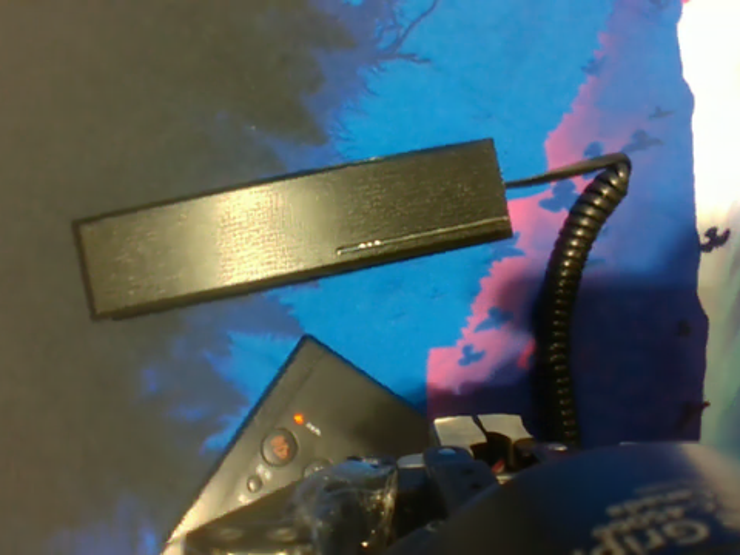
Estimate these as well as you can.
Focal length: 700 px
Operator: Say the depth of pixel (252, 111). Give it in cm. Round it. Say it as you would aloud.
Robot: thirty-three centimetres
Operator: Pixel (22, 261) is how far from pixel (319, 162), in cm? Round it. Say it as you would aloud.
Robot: fifteen centimetres
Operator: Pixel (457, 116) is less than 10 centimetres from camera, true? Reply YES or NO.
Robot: NO
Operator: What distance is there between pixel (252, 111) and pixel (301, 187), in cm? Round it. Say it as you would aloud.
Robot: six centimetres
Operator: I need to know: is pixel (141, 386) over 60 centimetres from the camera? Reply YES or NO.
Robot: NO
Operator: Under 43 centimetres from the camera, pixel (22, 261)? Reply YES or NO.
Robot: YES
